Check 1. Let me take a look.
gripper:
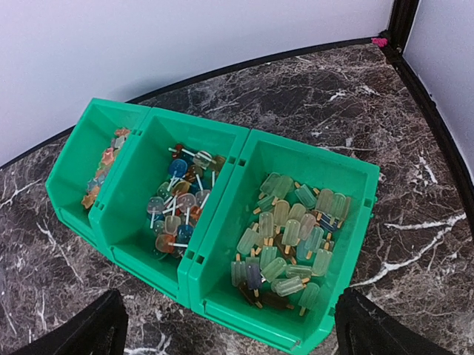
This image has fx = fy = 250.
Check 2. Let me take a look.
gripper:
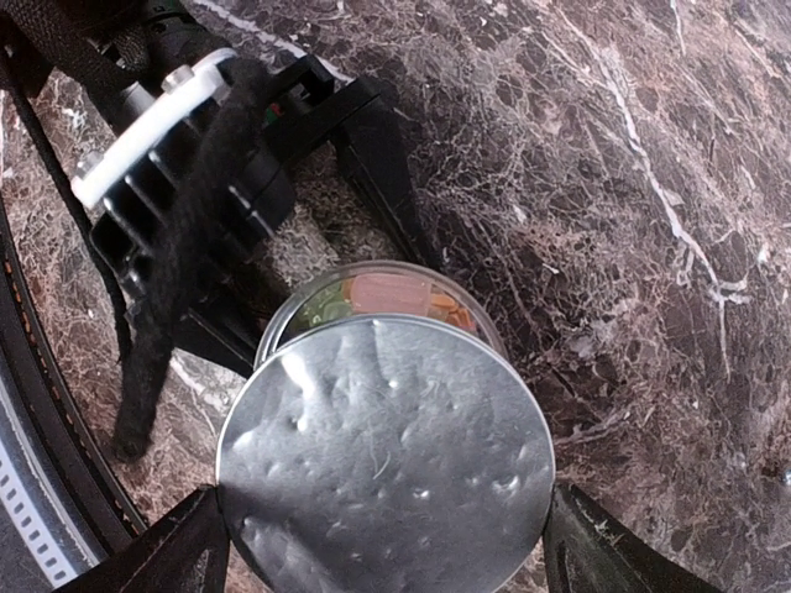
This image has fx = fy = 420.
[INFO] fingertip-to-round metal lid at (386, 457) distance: 1.6 cm
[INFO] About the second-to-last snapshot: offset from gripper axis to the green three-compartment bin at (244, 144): 1.2 cm right, then 1.7 cm up
